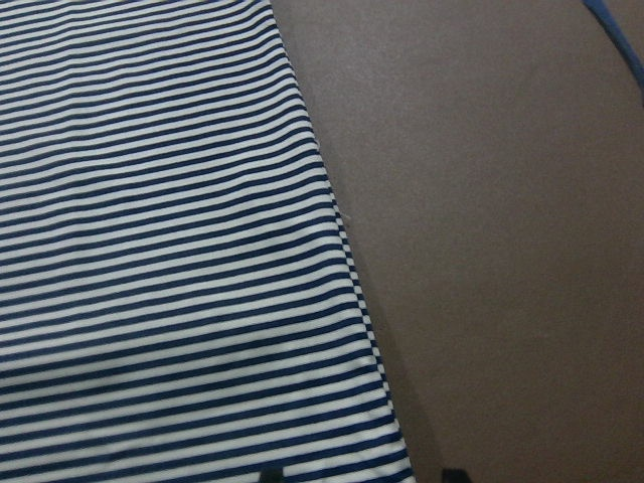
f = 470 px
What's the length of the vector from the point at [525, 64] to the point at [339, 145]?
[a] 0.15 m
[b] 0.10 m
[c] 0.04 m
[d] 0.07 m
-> b
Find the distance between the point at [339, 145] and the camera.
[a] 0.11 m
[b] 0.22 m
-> b
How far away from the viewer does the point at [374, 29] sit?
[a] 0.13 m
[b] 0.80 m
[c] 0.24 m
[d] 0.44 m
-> c
